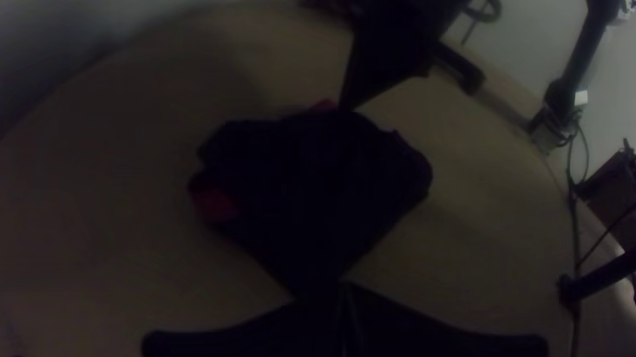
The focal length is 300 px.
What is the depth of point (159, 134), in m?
0.263
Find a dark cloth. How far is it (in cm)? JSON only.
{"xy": [325, 151], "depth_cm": 29.0}
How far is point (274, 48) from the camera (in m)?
0.405
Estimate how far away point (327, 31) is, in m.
0.484
